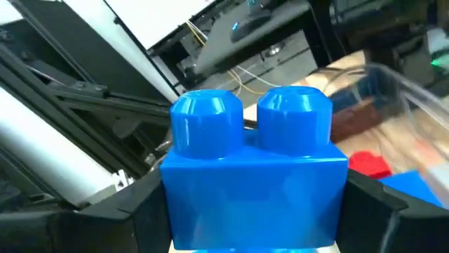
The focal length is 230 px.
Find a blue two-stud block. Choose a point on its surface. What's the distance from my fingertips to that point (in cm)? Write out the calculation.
Where the fingertips would meet: at (250, 165), depth: about 10.9 cm
Blue two-stud block: at (253, 169), depth: about 7.5 cm
Ahead = object depth - fingertip depth = 7.5 - 10.9 = -3.4 cm
Right of the fingertips: about -0.2 cm
Down from the fingertips: about -0.4 cm
Total distance = sqrt(ahead^2 + right^2 + down^2) = sqrt((-3.4)^2 + (-0.2)^2 + (-0.4)^2) = 3.4 cm
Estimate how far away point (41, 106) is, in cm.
24.6
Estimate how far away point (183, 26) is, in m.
2.686
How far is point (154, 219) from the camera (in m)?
0.072
